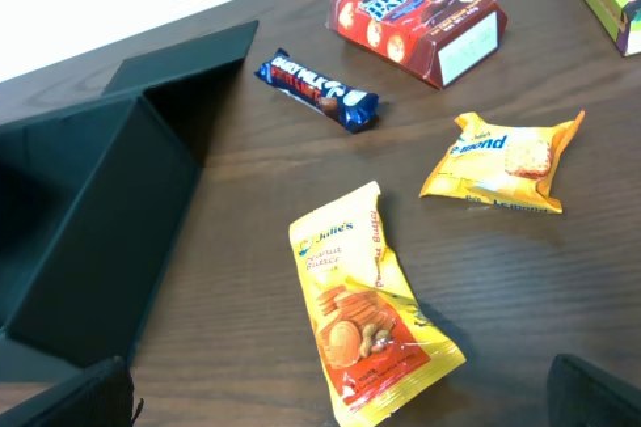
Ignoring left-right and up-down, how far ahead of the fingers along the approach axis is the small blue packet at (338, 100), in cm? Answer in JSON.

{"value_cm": 25.4}

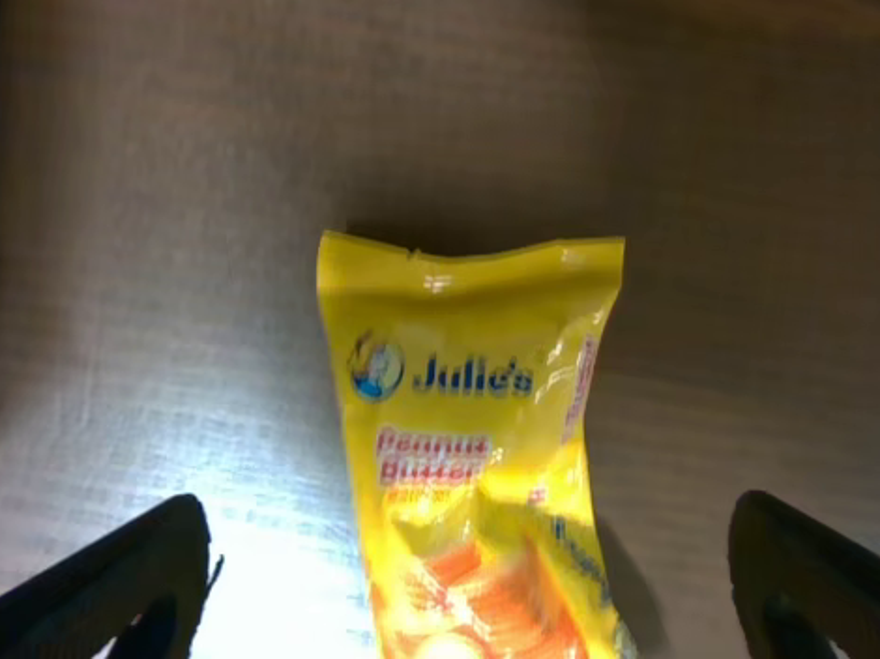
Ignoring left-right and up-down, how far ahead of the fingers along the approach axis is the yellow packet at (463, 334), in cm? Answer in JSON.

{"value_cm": 3.8}

